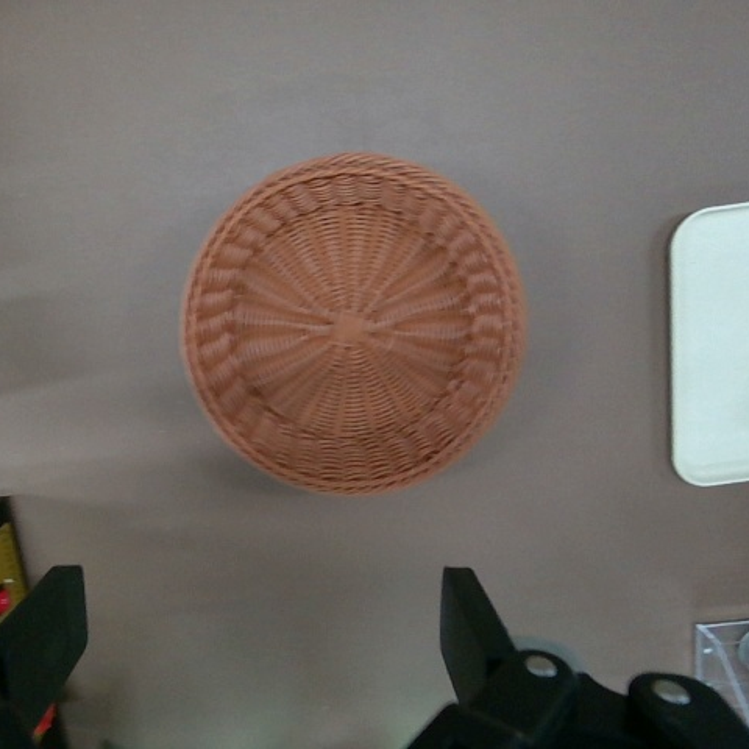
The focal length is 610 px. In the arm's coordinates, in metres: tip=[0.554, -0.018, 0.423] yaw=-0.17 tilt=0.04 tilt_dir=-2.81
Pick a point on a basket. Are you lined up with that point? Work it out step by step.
Basket: at (351, 334)
Where the gripper would land: (311, 358)
Gap right in the image ≈ 0.037 m
Gap up in the image ≈ 0.022 m
Image right, in the arm's axes = (cos(yaw), sin(yaw)) = (cos(-0.17), sin(-0.17)) = (0.986, -0.169)
Image up, in the arm's axes = (-sin(yaw), cos(yaw)) = (0.169, 0.986)
Move = gap right × image right + gap up × image up = 0.037 × (0.986, -0.169) + 0.022 × (0.169, 0.986) = (0.040, 0.015) m
Target = tip + move = (0.554, -0.018) + (0.040, 0.015) = (0.594, -0.003) m
Length of the move = √(0.040² + 0.015²) = 0.043 m
Lined up (within 0.02 m)? 0.043 ≥ 0.02, so no
